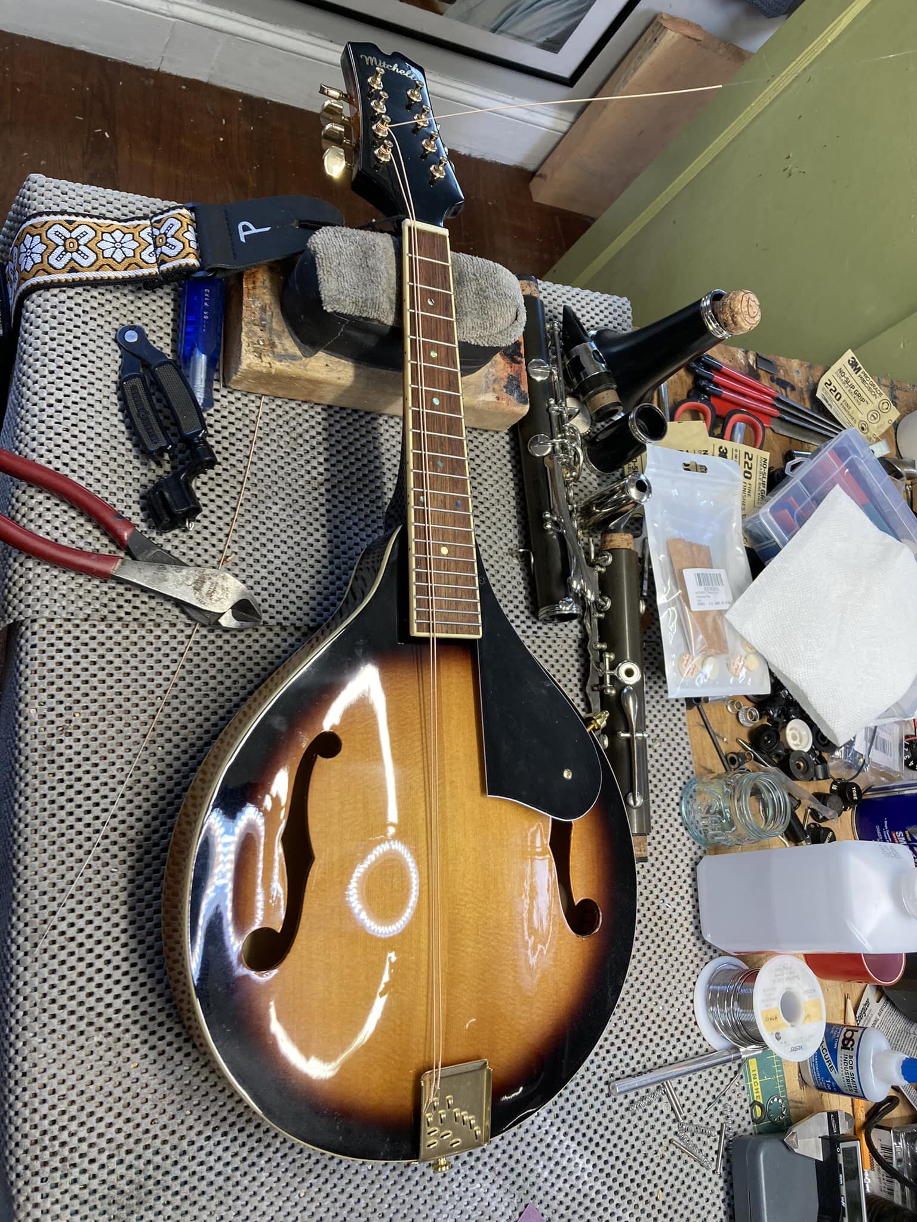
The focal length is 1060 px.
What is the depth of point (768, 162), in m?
1.026
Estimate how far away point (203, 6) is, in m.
1.052
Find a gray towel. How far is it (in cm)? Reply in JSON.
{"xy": [380, 285], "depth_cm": 59.9}
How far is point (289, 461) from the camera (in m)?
0.650
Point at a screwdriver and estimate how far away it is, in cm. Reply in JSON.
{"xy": [757, 388], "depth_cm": 85.1}
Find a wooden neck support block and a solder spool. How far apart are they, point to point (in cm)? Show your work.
Wooden neck support block: at (340, 376), depth ≈ 63.9 cm
Solder spool: at (760, 1006), depth ≈ 64.3 cm
Difference in the image plane ≈ 46.0 cm
Depth difference = 64.3 − 63.9 = 0.4 cm
Total distance = √(difference in the image plane² + depth difference²) = √(46.0² + 0.4²) = 46.0 cm
